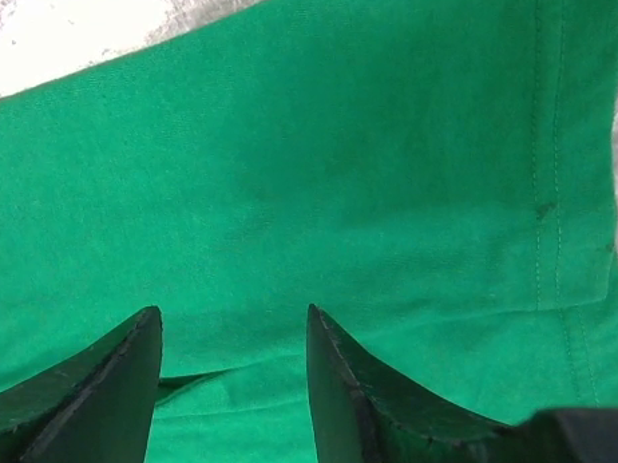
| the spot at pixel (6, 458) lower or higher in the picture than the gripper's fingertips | lower |
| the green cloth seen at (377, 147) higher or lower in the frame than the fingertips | higher |
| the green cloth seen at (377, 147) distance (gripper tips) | 7.2 centimeters |
